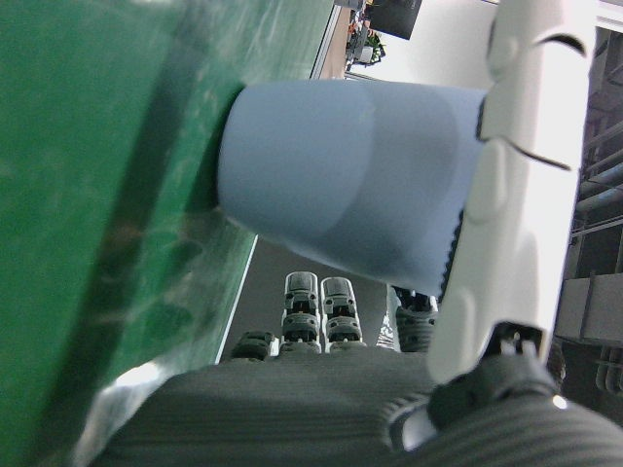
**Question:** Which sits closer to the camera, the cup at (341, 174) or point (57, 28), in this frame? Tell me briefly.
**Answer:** Between the cup at (341, 174) and point (57, 28), the lens is nearest to point (57, 28).

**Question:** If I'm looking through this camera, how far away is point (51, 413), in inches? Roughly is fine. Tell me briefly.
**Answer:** Point (51, 413) has a depth from the camera of 3 inches.

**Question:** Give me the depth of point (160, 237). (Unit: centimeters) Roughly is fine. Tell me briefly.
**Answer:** Point (160, 237) is at a depth of 11 centimeters.

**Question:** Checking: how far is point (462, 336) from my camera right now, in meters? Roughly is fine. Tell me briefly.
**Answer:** Relative to the camera, point (462, 336) sits at a depth of 0.07 meters.

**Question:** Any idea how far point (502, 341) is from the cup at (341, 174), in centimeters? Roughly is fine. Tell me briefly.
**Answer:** Straight-line distance, point (502, 341) to the cup at (341, 174): 7 centimeters.

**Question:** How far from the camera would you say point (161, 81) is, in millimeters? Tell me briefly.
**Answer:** Point (161, 81) lies at roughly 82 millimeters from the camera.

